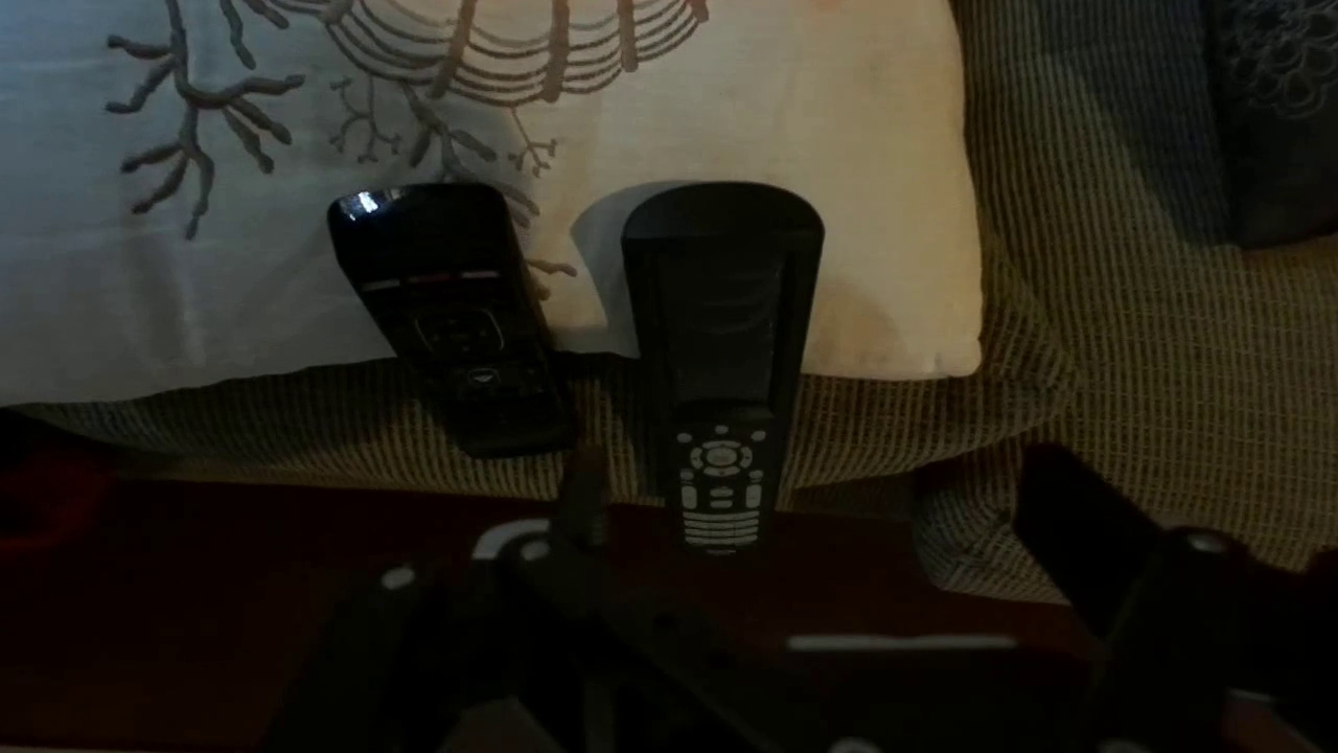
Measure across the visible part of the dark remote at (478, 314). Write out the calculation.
Real size ~ 5.3 cm
Endpoints: (390, 343), (532, 297)
Apparent size = sqrt((532 - 390)**2 + (343 - 297)**2) = 149 px
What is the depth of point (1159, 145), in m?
0.428
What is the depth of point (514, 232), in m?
0.239
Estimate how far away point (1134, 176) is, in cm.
41.9
